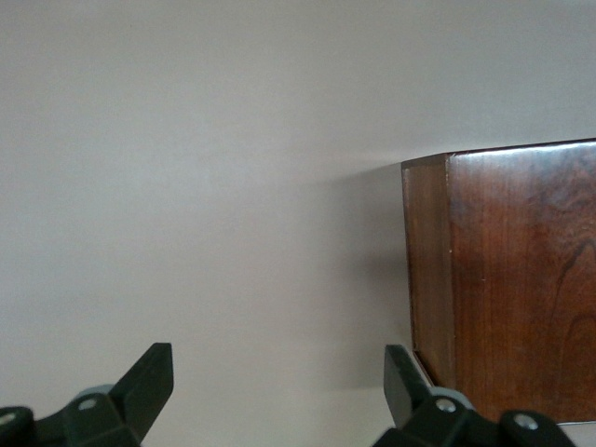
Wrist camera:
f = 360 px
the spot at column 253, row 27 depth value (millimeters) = 594
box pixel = column 517, row 279
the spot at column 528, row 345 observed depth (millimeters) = 429
